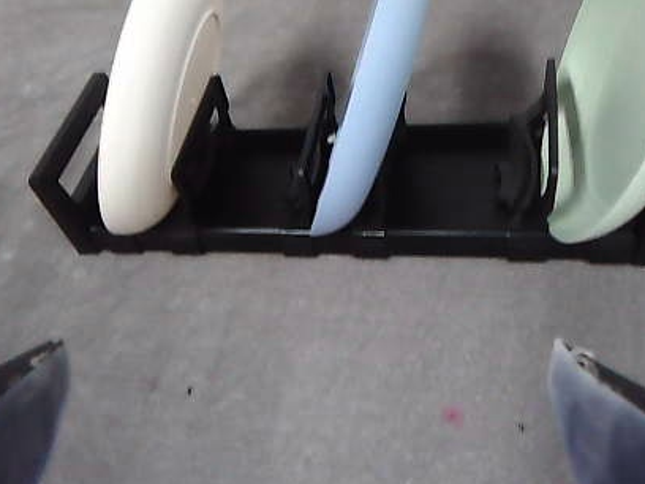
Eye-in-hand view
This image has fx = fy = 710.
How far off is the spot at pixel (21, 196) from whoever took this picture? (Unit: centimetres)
Depth: 58.4 cm.
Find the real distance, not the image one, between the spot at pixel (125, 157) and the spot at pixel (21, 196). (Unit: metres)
0.233 m
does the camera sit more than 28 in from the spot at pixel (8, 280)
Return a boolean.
false
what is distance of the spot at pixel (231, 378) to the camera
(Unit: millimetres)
It's about 438 mm away.
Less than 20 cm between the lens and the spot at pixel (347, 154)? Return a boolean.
false
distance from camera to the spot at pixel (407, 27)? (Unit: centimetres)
That's 34.8 cm.
